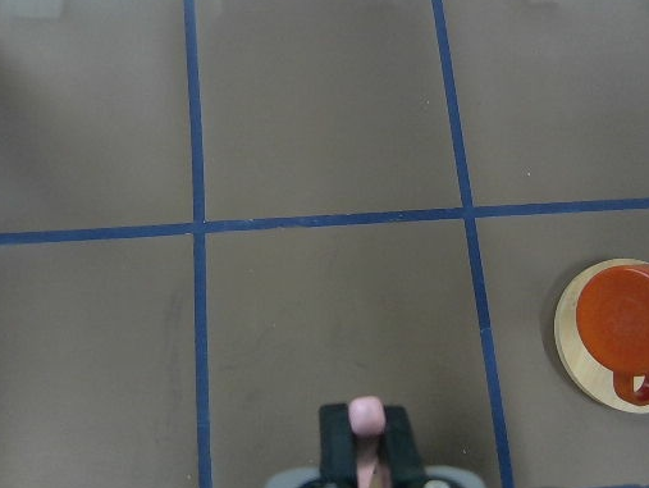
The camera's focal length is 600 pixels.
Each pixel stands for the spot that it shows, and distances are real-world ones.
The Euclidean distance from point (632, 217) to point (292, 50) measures 34.5 centimetres.
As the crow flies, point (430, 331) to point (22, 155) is 38.3 centimetres.
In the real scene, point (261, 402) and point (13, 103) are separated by 34.2 centimetres, point to point.
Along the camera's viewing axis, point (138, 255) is 50.1 centimetres out.
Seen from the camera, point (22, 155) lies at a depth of 51.4 centimetres.
